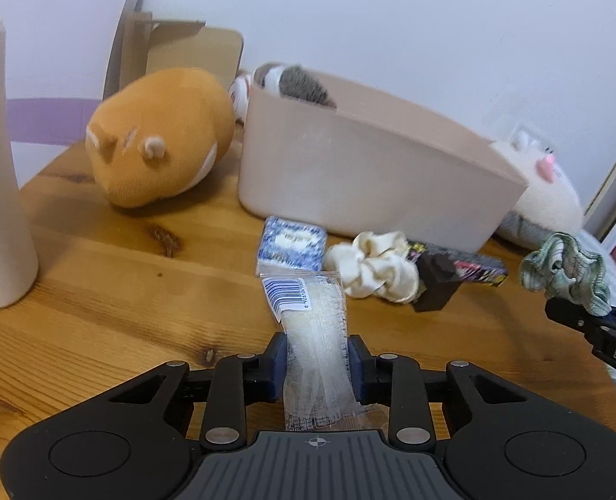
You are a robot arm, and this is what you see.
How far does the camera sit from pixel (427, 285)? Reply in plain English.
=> Pixel (427, 285) is at a depth of 25.6 centimetres.
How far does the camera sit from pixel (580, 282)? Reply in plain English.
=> Pixel (580, 282) is at a depth of 16.5 centimetres.
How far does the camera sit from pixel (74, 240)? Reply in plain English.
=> Pixel (74, 240) is at a depth of 22.2 centimetres.
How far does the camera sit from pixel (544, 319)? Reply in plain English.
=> Pixel (544, 319) is at a depth of 33.2 centimetres.
